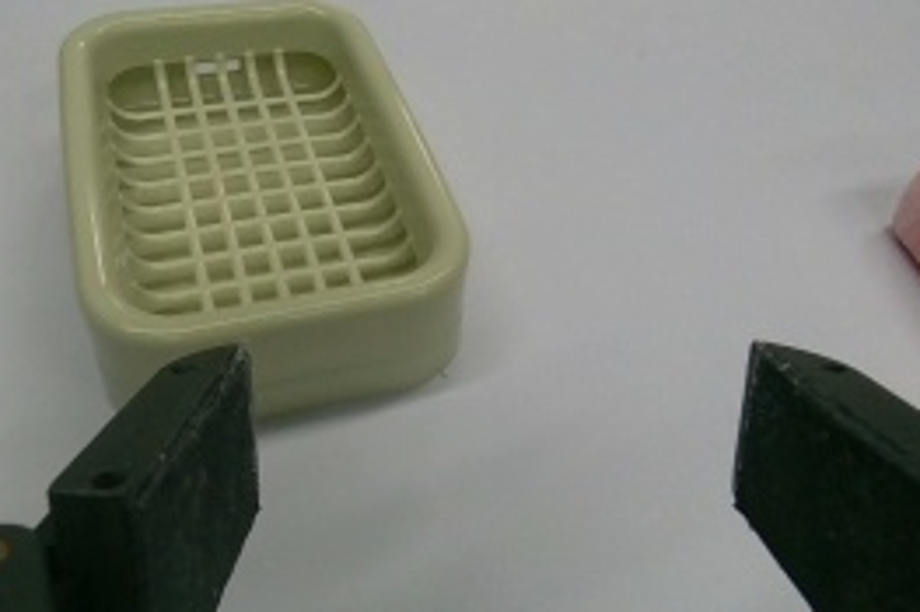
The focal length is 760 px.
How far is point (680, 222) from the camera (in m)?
0.230
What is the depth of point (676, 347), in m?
0.200
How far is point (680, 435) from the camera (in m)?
0.184
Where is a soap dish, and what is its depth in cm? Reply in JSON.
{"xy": [274, 229], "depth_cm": 19.2}
